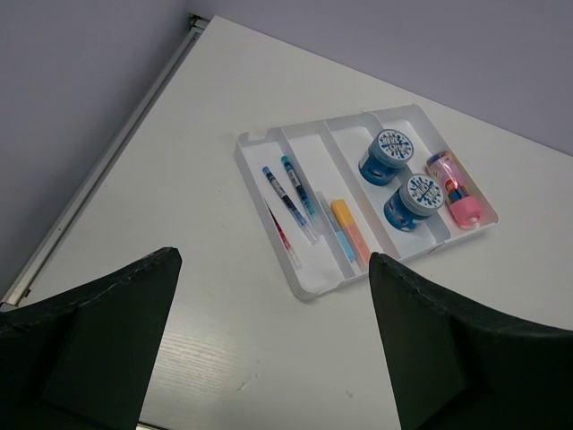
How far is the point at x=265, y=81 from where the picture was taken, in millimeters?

649mm

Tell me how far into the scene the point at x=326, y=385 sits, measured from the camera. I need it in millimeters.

424mm

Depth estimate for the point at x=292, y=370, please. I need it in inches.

16.6in

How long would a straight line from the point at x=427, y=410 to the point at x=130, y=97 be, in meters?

0.611m

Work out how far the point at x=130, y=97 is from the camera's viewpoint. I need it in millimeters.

567mm

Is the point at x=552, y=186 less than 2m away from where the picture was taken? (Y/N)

Y

